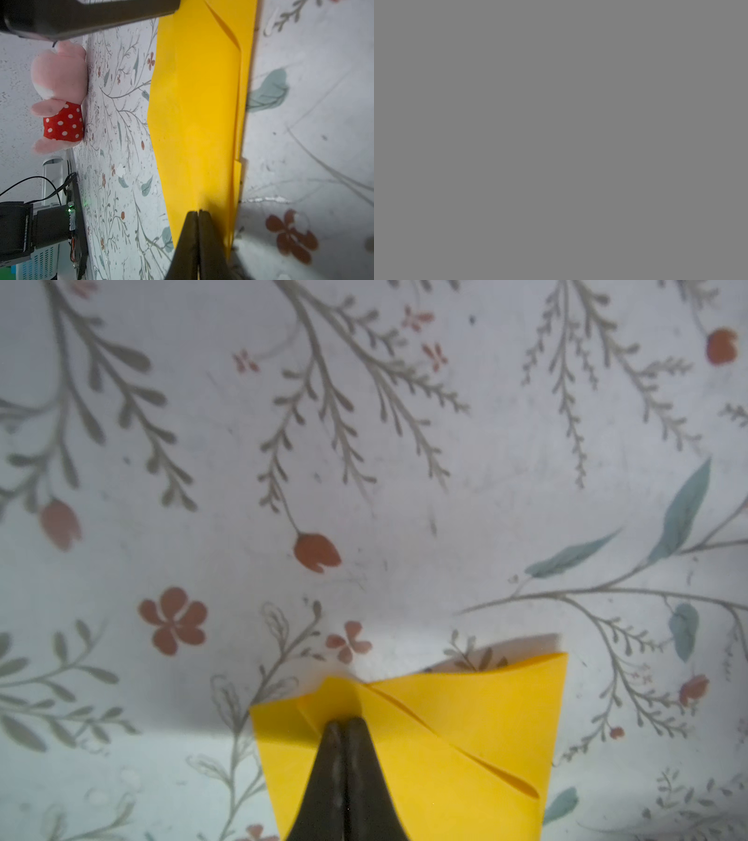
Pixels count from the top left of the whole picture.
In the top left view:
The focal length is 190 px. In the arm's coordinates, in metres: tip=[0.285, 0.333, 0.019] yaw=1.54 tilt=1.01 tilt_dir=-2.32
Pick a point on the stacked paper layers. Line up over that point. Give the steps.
Stacked paper layers: pixel (200, 99)
Where the gripper would land: (207, 219)
Error right in the image: about 0.001 m
Error up in the image: about 0.060 m
Image right, in the arm's axes = (cos(yaw), sin(yaw)) = (cos(1.54), sin(1.54)) = (0.031, 1.000)
Image up, in the arm's axes = (-sin(yaw), cos(yaw)) = (-1.000, 0.031)
Move = error right * image right + error up * image up = 0.001 * (0.031, 1.000) + 0.060 * (-1.000, 0.031) = (-0.060, 0.003) m
Target = tip + move = (0.285, 0.333) + (-0.060, 0.003) = (0.225, 0.336) m
Length of the move = sqrt((-0.060)^2 + 0.003^2) = 0.060 m
Lined up before the move (within 0.02 m)? 0.060 >= 0.02, so no
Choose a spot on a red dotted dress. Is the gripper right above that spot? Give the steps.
Red dotted dress: pixel (65, 123)
Where the gripper would land: (207, 219)
Error right in the image: about -0.345 m
Error up in the image: about 0.071 m
Image right, in the arm's axes = (cos(yaw), sin(yaw)) = (cos(1.54), sin(1.54)) = (0.031, 1.000)
Image up, in the arm's axes = (-sin(yaw), cos(yaw)) = (-1.000, 0.031)
Move = error right * image right + error up * image up = -0.345 * (0.031, 1.000) + 0.071 * (-1.000, 0.031) = (-0.082, -0.343) m
Target = tip + move = (0.285, 0.333) + (-0.082, -0.343) = (0.203, -0.010) m
Length of the move = sqrt((-0.082)^2 + (-0.343)^2) = 0.353 m
Lined up (within 0.02 m)? 0.353 >= 0.02, so no
